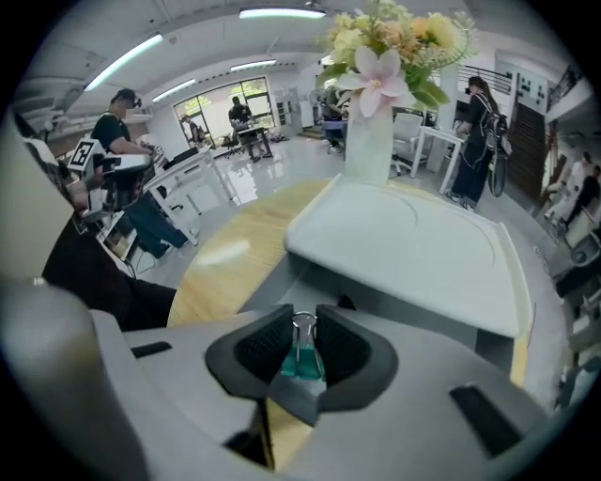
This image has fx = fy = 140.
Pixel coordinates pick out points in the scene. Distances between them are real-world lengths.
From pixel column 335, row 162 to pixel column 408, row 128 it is 1293 mm.
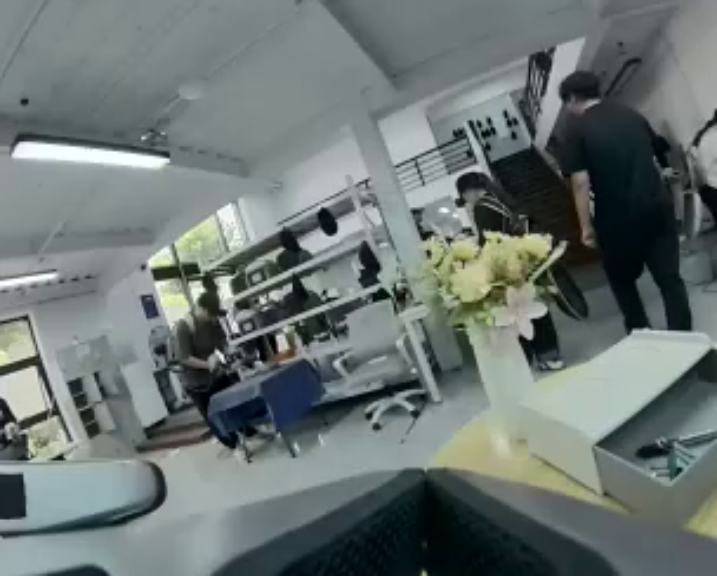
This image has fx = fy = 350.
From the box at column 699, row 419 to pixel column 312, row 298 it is 3226 mm.
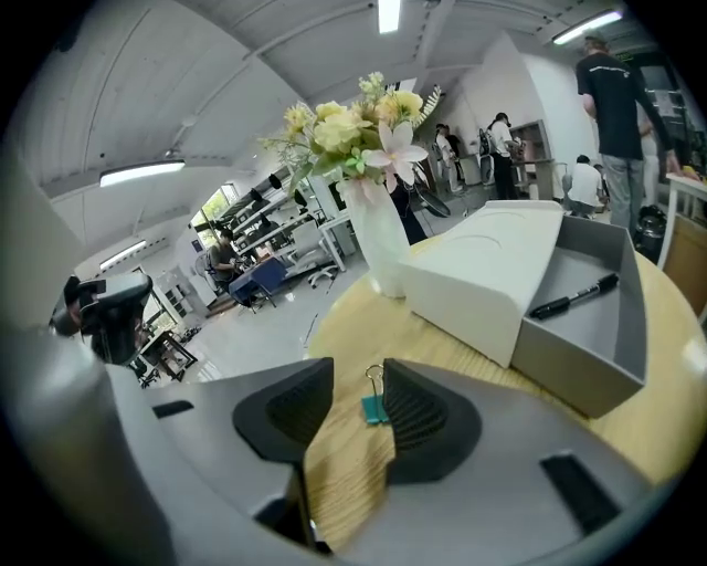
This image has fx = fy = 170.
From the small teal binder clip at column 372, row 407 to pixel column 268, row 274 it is 2590 mm.
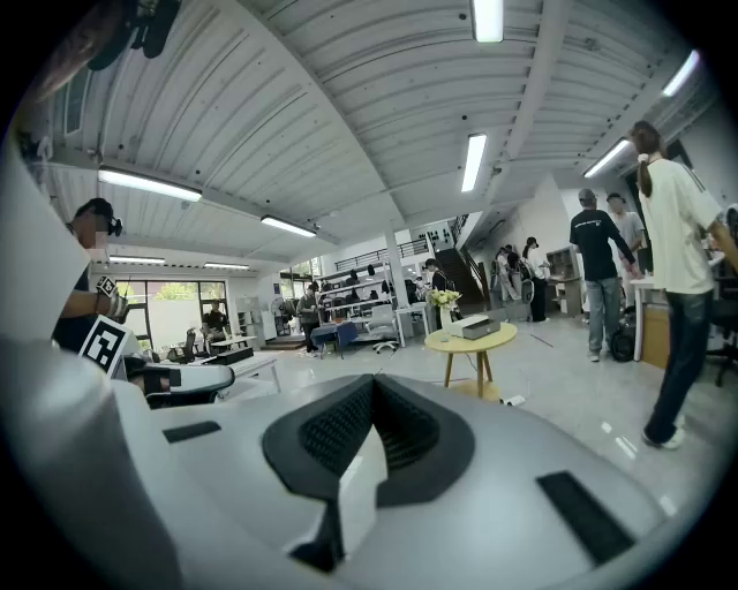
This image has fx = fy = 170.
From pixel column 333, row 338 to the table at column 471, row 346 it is 3037 mm.
